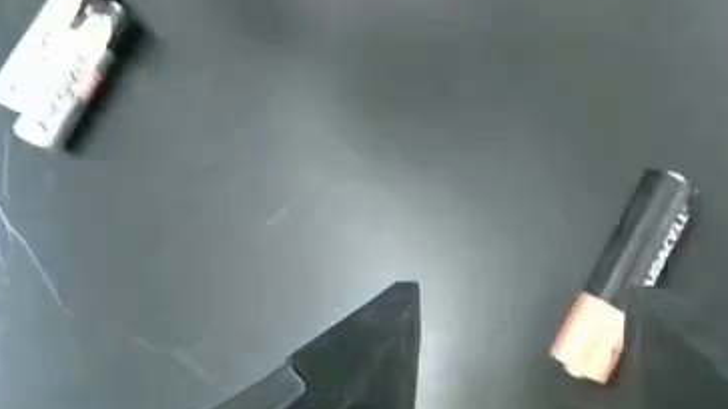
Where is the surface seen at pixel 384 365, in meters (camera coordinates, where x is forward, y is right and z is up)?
(0.079, 0.003, -0.020)

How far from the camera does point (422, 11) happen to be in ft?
0.627

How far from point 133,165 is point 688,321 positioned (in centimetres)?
18.0

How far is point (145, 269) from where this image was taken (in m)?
0.206

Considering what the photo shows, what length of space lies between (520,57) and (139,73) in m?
0.127

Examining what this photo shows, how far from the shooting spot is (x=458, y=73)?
181 mm

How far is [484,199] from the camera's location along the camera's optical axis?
0.169 meters

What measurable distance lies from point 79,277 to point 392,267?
10.3cm

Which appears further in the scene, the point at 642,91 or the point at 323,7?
the point at 323,7

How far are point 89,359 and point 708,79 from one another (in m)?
0.192

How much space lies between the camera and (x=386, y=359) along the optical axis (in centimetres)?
8.0

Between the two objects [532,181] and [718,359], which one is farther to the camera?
[532,181]

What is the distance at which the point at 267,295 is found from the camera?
18.8cm

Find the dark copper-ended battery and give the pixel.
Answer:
(624, 275)

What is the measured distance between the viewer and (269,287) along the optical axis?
0.617 ft

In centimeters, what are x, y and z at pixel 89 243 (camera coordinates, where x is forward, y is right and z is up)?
(21.7, -8.4, -1.2)

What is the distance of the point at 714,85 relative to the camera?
0.153 metres

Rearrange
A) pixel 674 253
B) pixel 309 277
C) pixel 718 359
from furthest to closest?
pixel 309 277, pixel 674 253, pixel 718 359
